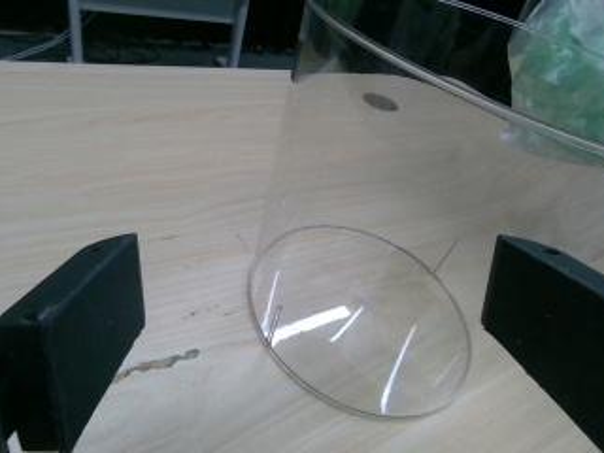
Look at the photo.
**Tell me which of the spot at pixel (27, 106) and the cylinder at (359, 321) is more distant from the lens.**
The spot at pixel (27, 106).

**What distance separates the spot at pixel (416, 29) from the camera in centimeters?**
19.5 cm.

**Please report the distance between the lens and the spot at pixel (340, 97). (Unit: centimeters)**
12.2 cm.

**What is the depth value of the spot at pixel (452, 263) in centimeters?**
13.4 cm.

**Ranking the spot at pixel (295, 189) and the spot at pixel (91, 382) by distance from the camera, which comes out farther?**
The spot at pixel (295, 189).

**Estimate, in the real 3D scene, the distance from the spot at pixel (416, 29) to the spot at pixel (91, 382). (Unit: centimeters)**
19.5 cm.

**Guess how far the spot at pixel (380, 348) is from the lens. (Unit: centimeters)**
17.2 cm.

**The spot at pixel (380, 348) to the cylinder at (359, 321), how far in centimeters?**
1.7 cm.

